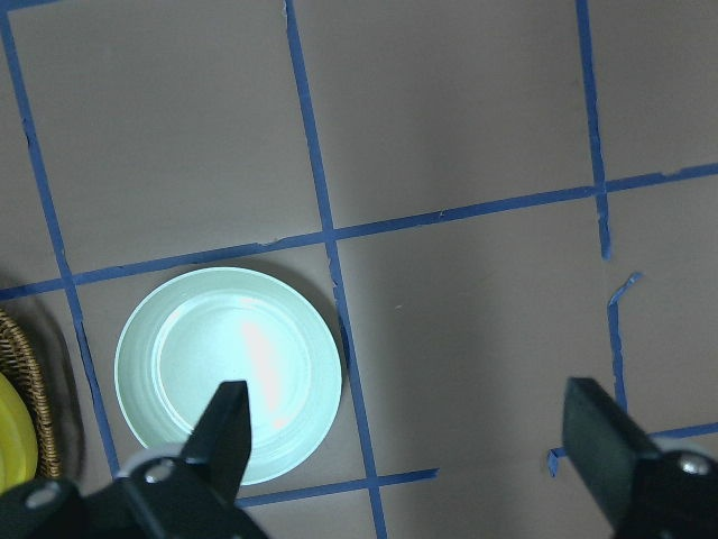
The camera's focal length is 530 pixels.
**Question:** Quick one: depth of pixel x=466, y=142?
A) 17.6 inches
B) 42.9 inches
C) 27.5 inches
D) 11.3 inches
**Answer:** A

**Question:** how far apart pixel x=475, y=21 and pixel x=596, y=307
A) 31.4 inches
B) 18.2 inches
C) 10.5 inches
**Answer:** C

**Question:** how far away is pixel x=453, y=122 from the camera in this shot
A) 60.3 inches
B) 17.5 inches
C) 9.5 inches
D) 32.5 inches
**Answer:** B

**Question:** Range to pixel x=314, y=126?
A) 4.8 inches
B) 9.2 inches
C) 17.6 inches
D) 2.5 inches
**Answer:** C

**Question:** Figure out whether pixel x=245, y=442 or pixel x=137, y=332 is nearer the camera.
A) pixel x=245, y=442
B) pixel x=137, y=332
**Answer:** A

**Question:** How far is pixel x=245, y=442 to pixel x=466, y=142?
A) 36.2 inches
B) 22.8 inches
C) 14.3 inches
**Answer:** C

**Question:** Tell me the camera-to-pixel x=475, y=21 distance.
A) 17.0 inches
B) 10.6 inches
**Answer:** A

